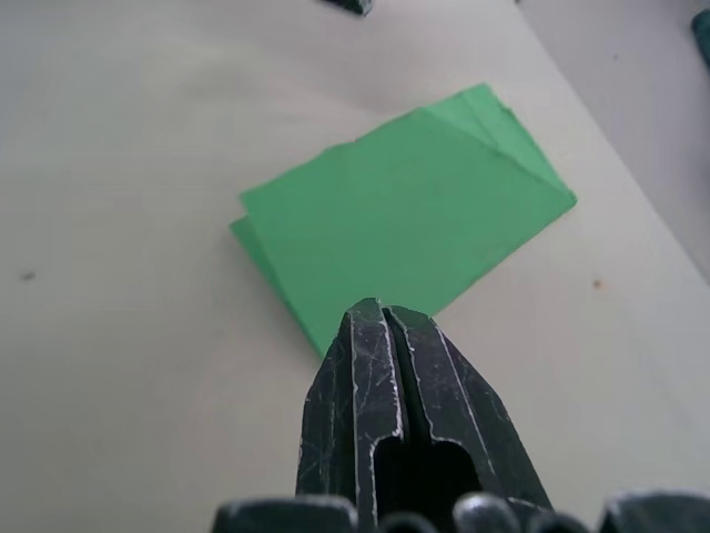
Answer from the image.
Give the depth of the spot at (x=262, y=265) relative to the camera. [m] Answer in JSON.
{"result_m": 0.164}
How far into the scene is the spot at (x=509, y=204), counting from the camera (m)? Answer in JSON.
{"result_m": 0.214}
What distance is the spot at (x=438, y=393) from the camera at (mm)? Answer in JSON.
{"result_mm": 63}
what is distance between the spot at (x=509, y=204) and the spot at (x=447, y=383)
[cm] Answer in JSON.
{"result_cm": 16.8}
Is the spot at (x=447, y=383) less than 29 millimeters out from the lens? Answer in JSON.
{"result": false}
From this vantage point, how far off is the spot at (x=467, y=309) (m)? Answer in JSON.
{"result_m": 0.179}
